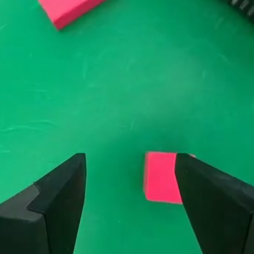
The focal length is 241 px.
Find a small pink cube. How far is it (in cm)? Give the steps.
Position in the image: (160, 177)
Edges: (163, 152), (163, 201)
Apparent size = 201 - 152 = 49 px
True size ~ 3.6 cm
Distance from the camera = focal length * true size / apparent size = 241 * 3.6 / 49 = 17.7 cm
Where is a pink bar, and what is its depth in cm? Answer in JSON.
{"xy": [75, 2], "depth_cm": 18.6}
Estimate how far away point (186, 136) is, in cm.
18.6
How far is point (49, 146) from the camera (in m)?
0.194
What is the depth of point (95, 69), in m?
0.196
